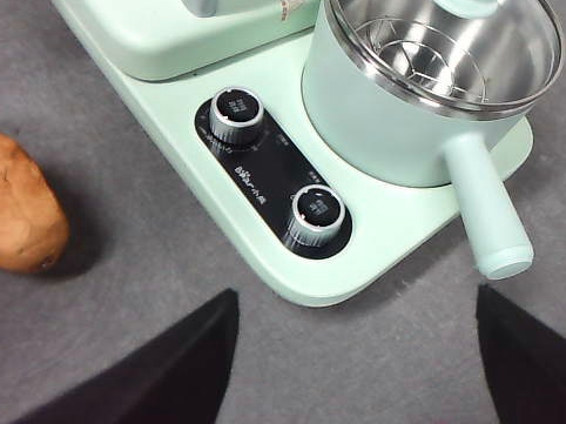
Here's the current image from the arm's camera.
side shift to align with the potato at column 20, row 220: Left by 7.3 inches.
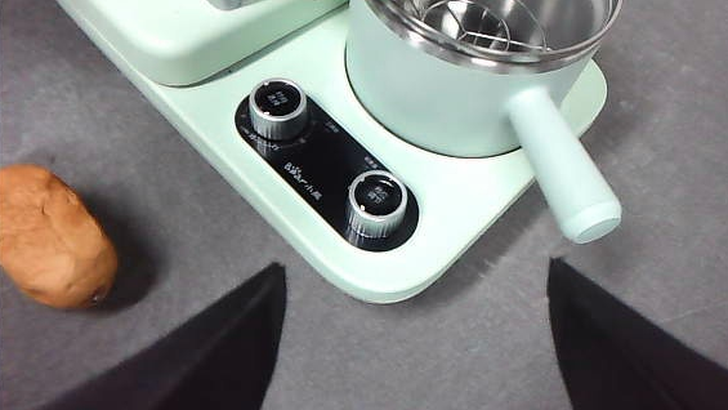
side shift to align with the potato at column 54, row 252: Left by 7.3 inches.
